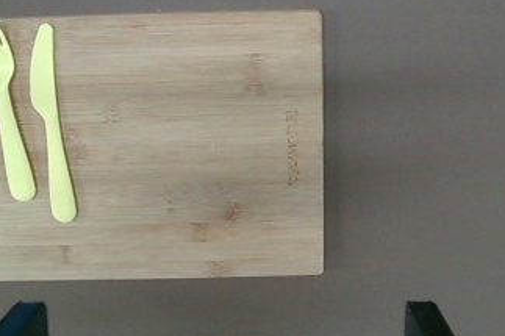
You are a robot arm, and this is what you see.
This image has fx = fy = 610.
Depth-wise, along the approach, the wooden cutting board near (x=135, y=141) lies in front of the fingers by 35 centimeters.
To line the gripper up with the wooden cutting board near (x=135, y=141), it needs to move 10 centimeters to the left.
